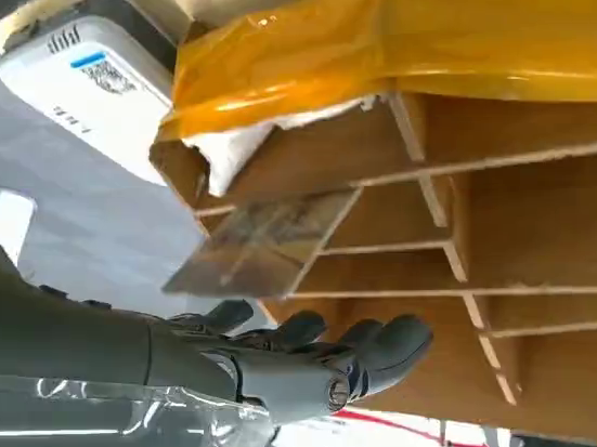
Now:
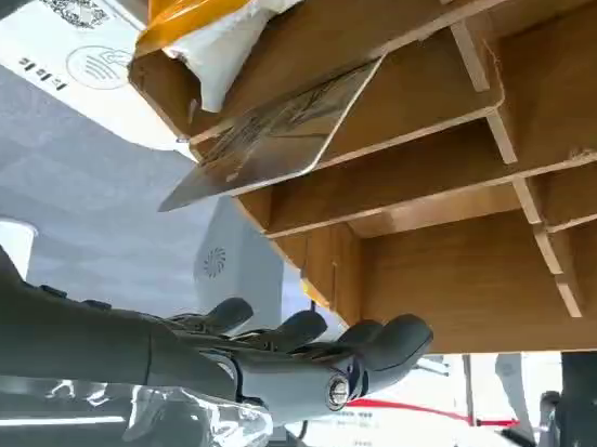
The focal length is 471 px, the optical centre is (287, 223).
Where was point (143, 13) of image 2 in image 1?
[167, 89]
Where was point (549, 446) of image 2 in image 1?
out of view
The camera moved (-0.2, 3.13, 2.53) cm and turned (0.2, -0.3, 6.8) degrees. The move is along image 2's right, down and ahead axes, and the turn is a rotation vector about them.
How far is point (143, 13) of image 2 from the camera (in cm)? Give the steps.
In image 1: (167, 89)
Lens distortion: small
Without the rotation = (167, 89) rotated by (-0.2, 0.3, -6.8) degrees = (155, 106)
Parallax in y = 106 − 13 = 93 px
Pixels from centre = 106 − 223 = -117 px
Depth = (focal length × move down − pixels from centre × move ahead) ÷ parallax = (471 × 3.13 − (-117) × 2.53) ÷ 93 = (1474.23 − (-296.01)) ÷ 93 = 1770.24 ÷ 93 = 19.0 cm
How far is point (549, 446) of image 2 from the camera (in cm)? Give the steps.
In image 1: out of view, so can't triangulate
Depth by eye ≈ 170.9 cm
